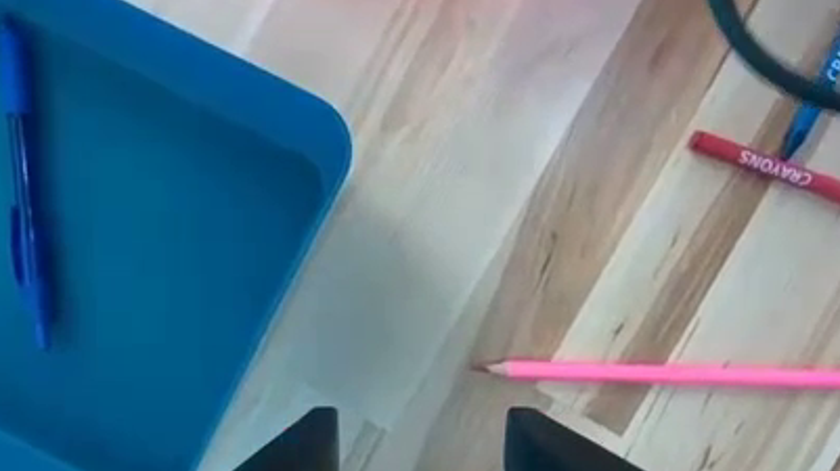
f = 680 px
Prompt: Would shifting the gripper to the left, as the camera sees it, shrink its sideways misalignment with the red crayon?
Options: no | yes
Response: no

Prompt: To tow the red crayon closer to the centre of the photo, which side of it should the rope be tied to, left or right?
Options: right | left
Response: left

